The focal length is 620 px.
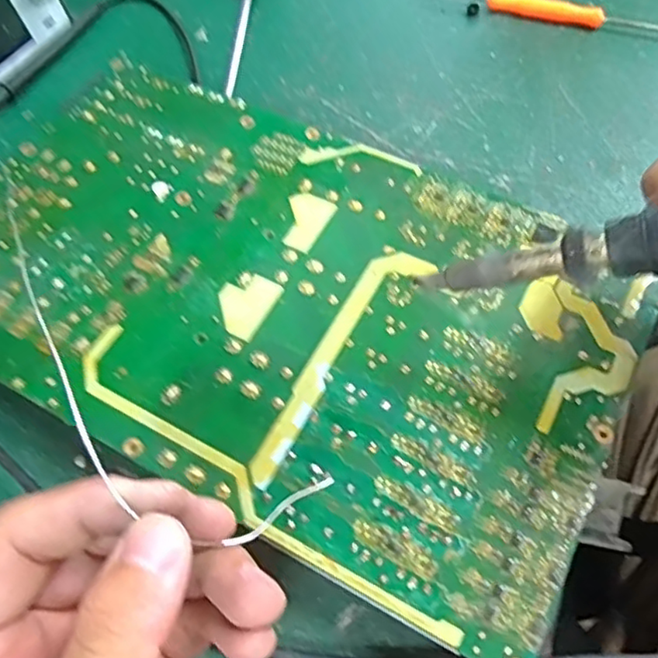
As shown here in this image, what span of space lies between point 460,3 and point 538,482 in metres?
0.34

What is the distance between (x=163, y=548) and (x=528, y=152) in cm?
30.9

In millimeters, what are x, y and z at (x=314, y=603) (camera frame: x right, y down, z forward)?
(-6, 116, 270)

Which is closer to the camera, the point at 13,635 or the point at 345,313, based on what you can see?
the point at 13,635

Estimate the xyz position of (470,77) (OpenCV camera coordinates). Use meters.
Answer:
(0.094, -0.166, 0.400)

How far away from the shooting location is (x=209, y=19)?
0.45 metres

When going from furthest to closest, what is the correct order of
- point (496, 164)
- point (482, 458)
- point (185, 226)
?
point (496, 164) → point (185, 226) → point (482, 458)

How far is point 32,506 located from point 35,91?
14.14 inches

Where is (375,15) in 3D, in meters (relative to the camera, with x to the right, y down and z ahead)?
(0.033, -0.224, 0.435)

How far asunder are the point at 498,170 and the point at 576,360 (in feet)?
0.47

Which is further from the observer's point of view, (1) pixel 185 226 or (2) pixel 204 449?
(1) pixel 185 226

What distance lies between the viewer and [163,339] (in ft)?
0.96

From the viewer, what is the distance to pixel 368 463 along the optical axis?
0.850ft

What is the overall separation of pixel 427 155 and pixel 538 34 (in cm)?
13.4

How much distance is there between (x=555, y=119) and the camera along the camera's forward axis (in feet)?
1.24

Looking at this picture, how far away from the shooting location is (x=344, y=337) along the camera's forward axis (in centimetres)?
28.5

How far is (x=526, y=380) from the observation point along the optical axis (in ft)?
0.88

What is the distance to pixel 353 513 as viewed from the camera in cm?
25.1

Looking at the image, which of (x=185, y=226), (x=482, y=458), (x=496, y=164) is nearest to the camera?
(x=482, y=458)

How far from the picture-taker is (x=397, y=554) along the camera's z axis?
0.796 ft

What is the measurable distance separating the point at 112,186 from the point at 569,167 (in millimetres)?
262

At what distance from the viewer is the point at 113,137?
0.36 meters

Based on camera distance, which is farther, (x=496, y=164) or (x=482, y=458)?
(x=496, y=164)
